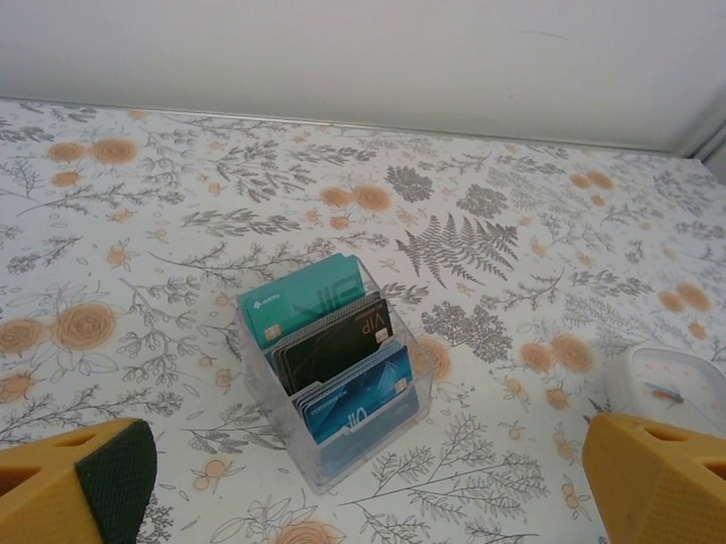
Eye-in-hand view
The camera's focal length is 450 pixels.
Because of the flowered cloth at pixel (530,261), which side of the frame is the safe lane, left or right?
left
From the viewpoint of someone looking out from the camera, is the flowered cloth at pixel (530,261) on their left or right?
right
